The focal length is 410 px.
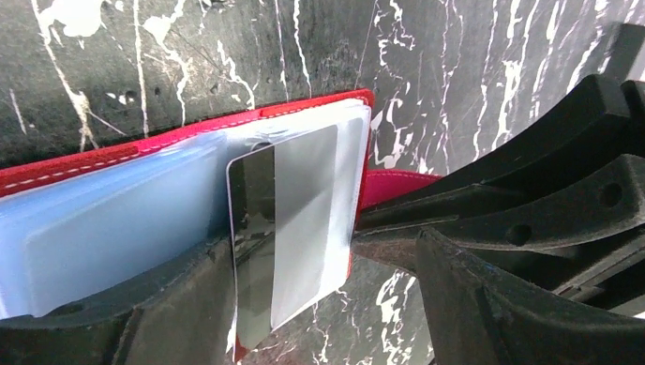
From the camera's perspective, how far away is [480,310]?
8.4 centimetres

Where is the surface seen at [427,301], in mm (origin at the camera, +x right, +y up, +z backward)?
(35, -39, -131)

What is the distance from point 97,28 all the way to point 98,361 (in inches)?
2.91

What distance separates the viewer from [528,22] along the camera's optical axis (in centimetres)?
26.0

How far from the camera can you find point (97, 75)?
9.9 centimetres

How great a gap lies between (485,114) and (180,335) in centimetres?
24.2

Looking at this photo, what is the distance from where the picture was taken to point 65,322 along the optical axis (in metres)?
0.061

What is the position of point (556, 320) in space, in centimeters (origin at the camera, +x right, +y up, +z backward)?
(3.7, -2.2, -6.3)

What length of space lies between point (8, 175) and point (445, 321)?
11.4cm

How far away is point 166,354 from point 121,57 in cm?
7.1

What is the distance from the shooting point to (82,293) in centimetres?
11.0

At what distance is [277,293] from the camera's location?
0.547 feet

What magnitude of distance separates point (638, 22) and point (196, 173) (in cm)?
59.4

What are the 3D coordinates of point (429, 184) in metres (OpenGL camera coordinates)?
(0.048, -0.001, -0.180)

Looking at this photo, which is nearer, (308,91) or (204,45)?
(204,45)

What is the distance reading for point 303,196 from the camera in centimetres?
15.5

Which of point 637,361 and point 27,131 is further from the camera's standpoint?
point 27,131

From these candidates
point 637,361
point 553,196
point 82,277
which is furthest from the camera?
point 553,196

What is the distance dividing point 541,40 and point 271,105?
24.3 cm

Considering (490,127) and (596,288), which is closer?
(596,288)

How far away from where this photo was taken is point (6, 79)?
0.287 feet

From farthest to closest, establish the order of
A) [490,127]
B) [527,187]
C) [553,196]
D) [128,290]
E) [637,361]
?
[490,127]
[527,187]
[553,196]
[128,290]
[637,361]

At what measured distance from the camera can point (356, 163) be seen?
0.174 meters
